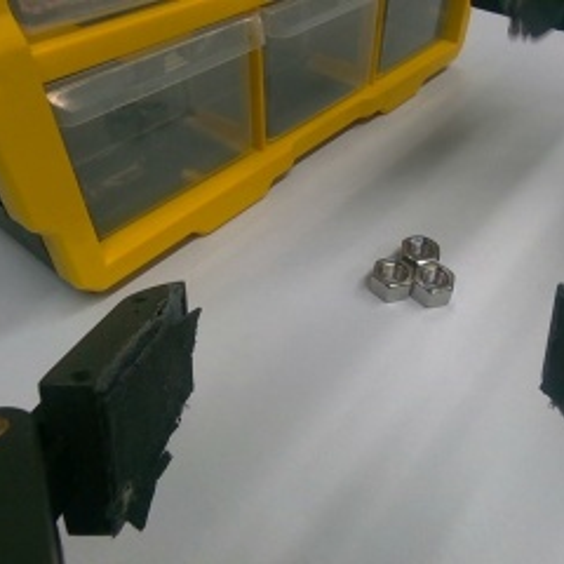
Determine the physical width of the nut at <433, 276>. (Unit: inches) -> 0.8in.
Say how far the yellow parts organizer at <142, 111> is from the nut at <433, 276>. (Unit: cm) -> 16.2cm.
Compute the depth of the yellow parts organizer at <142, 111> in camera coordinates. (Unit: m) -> 0.233m.
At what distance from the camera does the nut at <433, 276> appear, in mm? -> 266mm.
